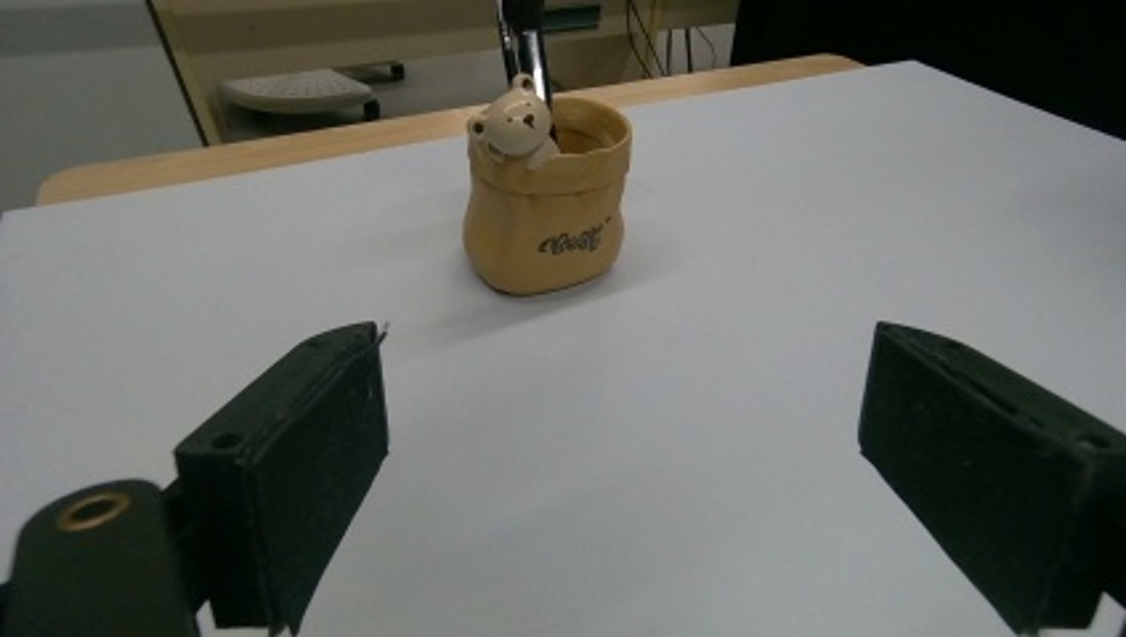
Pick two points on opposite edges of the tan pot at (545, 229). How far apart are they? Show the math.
Actual span ~ 7.1 cm
Edge pixels: (473, 190), (619, 200)
Span in the image = sqrt((619 - 473)**2 + (200 - 190)**2) = 146 px
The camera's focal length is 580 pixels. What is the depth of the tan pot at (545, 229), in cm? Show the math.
Depth = focal length * actual span / span in the image = 580 * 7.1 / 146 = 28.2 cm
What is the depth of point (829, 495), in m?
0.22
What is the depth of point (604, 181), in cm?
26.9
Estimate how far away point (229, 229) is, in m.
0.33
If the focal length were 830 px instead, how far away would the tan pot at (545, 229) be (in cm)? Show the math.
Depth = focal length * actual span / span in the image = 830 * 7.1 / 146 = 40.4 cm
